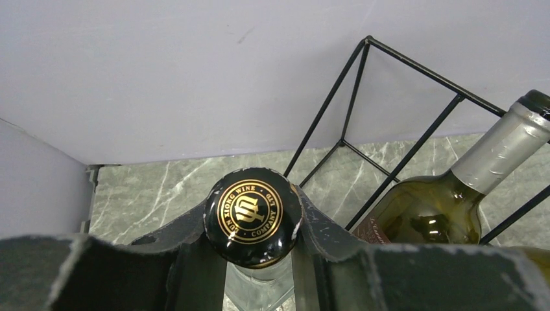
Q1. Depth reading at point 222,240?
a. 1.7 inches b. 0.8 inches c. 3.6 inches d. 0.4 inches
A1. c

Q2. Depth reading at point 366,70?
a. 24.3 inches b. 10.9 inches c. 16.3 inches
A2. b

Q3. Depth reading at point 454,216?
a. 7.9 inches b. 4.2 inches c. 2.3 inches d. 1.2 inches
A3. a

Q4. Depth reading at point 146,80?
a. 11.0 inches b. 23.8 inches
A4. a

